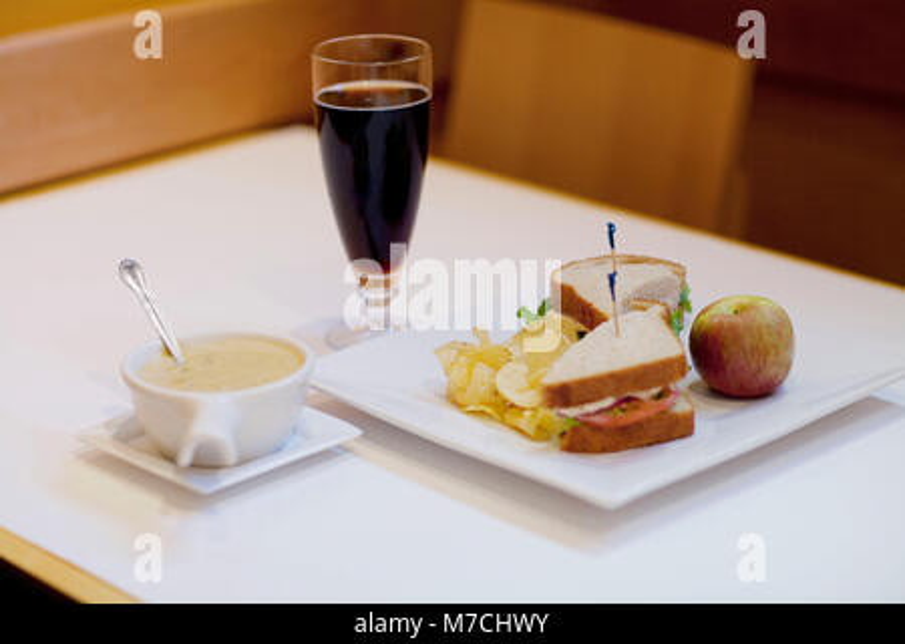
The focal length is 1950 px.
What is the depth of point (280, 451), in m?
1.114
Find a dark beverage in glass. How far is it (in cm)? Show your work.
Location: (373, 159)
Endpoints: (373, 35), (373, 333)
Span in the image = 333 - 35 = 298 px
Real span ~ 20.0 cm
Distance = focal length * real span / span in the image = 1950 * 20.0 / 298 = 130.9 cm
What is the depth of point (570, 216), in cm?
157.6
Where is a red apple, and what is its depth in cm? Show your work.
Location: (743, 345)
Endpoints: (692, 331), (791, 361)
Span in the image = sqrt((791 - 692)**2 + (361 - 331)**2) = 103 px
Real span ~ 6.1 cm
Distance = focal length * real span / span in the image = 1950 * 6.1 / 103 = 115.5 cm
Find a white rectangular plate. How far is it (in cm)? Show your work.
Location: (216, 479)
Endpoints: (89, 443), (360, 433)
Span in the image = sqrt((360 - 89)**2 + (443 - 433)**2) = 271 px
Real span ~ 15.7 cm
Distance = focal length * real span / span in the image = 1950 * 15.7 / 271 = 113.0 cm
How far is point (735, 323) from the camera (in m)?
1.160
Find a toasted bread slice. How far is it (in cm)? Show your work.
Location: (616, 361)
Endpoints: (541, 391), (676, 337)
Span in the image = sqrt((676 - 541)**2 + (391 - 337)**2) = 145 px
Real span ~ 8.3 cm
Distance = focal length * real span / span in the image = 1950 * 8.3 / 145 = 111.6 cm
